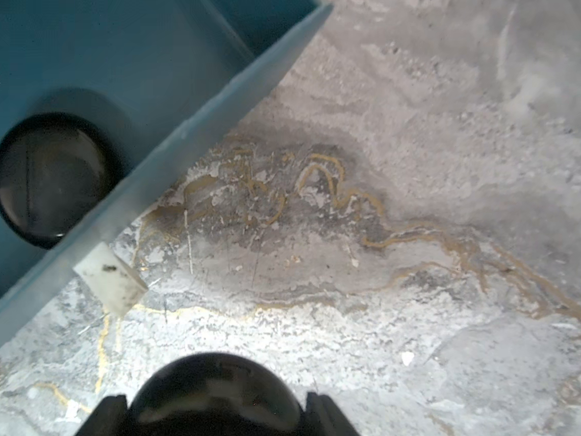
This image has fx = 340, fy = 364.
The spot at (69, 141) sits 11.1 centimeters from the camera.
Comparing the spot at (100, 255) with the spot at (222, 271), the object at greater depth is the spot at (222, 271).
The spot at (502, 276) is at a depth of 16.8 centimeters.
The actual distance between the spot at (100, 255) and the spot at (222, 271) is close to 5.5 centimeters.
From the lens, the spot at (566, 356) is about 17.7 centimeters away.
